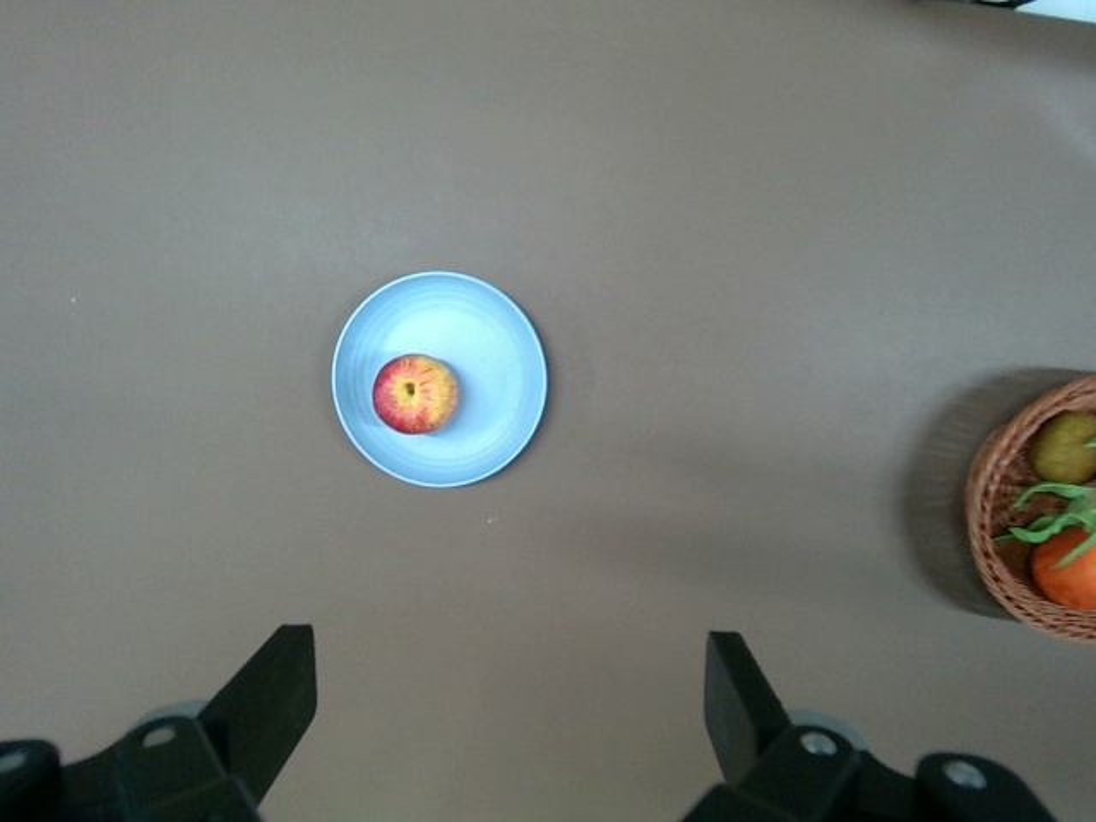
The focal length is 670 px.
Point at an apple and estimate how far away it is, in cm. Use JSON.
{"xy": [416, 393], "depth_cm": 57.5}
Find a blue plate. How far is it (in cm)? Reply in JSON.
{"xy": [447, 315], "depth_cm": 62.6}
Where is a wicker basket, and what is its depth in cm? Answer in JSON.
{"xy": [1002, 471], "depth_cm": 57.6}
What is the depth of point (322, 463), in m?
0.647
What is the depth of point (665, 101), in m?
0.607
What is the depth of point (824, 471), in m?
0.643
